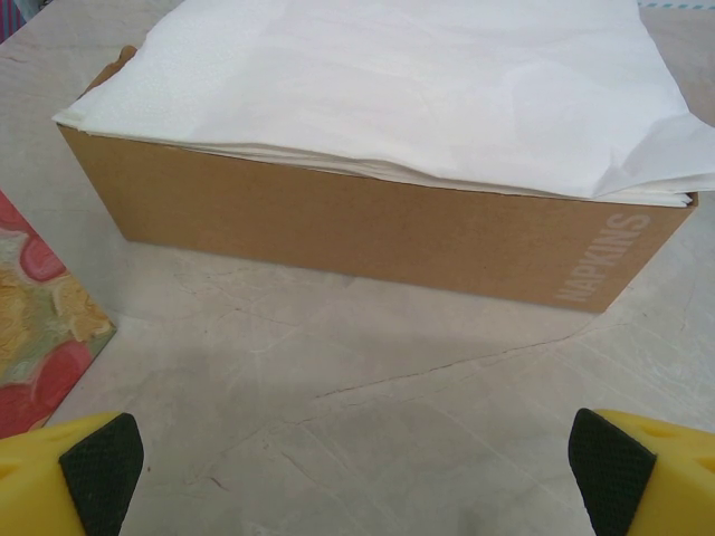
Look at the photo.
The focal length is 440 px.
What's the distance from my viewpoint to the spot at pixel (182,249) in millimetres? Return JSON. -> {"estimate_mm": 189}
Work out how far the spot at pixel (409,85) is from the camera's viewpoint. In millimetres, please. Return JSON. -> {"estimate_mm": 156}
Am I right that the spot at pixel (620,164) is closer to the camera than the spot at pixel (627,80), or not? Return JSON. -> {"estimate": true}
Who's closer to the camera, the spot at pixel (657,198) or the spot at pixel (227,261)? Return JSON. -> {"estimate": "spot at pixel (657,198)"}
